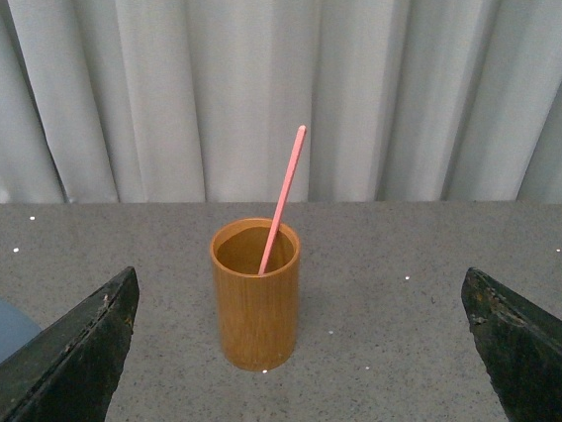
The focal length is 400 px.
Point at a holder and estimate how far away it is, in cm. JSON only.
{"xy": [255, 318], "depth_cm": 34.3}
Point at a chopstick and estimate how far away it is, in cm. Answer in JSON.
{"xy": [282, 199], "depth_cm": 36.8}
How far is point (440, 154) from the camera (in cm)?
61.1
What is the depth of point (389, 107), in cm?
59.2
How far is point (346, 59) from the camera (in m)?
0.551
